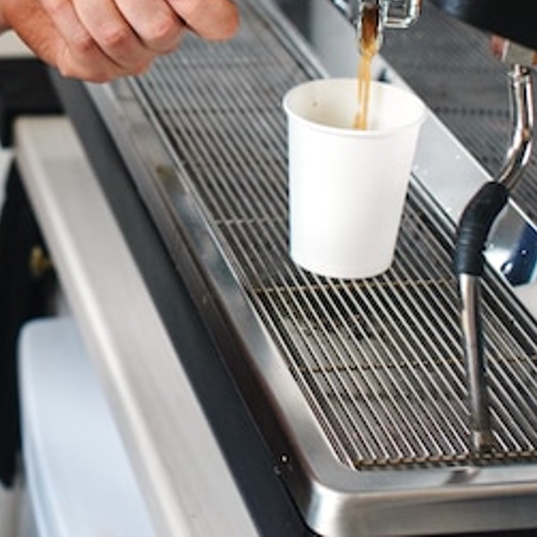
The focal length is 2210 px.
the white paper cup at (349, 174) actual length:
91 mm
